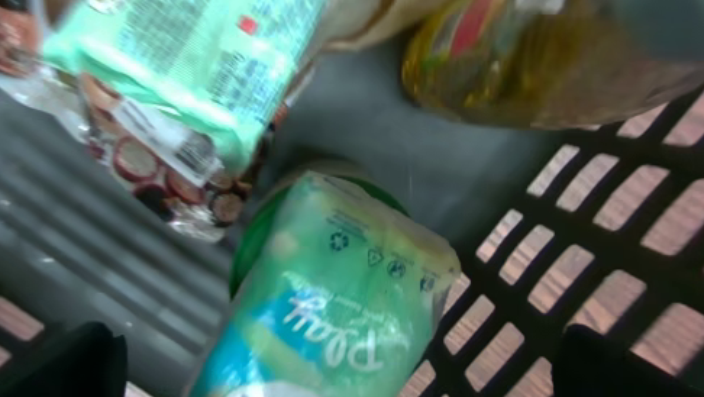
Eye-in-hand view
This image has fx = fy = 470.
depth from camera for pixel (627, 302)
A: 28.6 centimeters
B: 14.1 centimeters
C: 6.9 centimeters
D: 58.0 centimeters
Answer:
B
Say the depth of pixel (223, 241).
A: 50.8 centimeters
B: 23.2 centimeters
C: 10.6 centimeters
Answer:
B
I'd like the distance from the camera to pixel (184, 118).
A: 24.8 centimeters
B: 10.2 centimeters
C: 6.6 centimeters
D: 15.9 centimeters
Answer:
D
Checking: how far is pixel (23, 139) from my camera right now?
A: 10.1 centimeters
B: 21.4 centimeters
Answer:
B
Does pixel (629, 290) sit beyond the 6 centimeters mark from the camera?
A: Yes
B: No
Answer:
A
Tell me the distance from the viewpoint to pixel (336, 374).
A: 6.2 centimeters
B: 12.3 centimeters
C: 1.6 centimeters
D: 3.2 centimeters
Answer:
B
